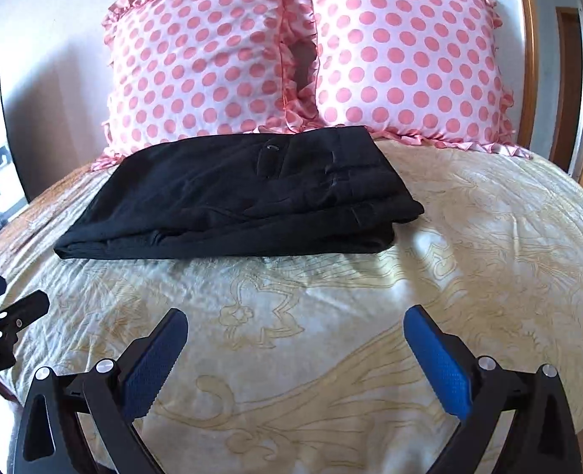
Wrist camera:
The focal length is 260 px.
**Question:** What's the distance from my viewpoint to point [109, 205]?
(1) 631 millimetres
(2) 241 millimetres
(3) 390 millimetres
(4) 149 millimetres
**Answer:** 2

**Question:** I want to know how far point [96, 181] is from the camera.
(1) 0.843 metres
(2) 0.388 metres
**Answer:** 2

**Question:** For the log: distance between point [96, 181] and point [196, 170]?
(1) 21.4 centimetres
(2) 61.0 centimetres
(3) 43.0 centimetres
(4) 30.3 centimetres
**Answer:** 4

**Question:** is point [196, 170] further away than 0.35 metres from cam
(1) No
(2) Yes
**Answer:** 1

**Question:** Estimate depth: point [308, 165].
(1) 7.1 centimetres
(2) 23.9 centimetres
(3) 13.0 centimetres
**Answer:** 2

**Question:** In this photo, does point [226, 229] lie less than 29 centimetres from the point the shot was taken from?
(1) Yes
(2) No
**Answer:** 1

